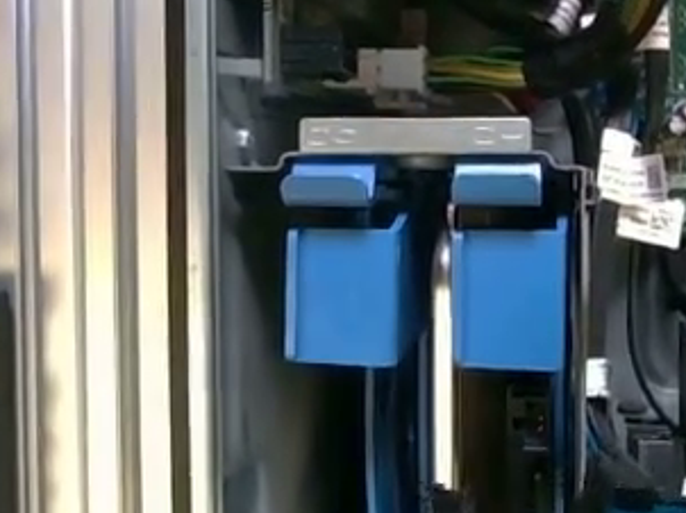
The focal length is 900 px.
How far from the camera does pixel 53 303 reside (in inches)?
14.53

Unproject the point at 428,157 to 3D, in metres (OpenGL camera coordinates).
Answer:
(0.017, 0.019, -0.172)

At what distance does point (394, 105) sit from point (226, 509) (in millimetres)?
108

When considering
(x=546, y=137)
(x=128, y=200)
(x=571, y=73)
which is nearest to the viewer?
(x=571, y=73)

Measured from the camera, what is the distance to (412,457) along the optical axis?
0.645ft

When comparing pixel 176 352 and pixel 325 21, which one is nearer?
pixel 176 352

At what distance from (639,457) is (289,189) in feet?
0.40

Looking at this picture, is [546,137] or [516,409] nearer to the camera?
[516,409]

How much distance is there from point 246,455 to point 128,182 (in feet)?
0.62

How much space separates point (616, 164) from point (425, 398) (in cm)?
9.3

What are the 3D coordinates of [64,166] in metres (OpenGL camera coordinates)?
(-0.108, 0.036, -0.363)

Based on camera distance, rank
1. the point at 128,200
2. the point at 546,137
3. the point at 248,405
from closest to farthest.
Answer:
1. the point at 248,405
2. the point at 546,137
3. the point at 128,200

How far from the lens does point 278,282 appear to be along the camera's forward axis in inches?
7.74

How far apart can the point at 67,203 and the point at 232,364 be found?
208 mm

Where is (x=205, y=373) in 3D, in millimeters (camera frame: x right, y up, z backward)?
(-24, -21, -167)

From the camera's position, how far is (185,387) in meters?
0.17

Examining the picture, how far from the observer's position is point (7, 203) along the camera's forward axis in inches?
14.56

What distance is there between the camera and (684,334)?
23.6 centimetres

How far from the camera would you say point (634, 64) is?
0.789 feet

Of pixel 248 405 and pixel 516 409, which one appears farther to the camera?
pixel 248 405

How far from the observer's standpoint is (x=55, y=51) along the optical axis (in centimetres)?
35.9

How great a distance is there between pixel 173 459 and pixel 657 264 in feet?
0.62

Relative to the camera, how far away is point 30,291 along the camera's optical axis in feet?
1.22
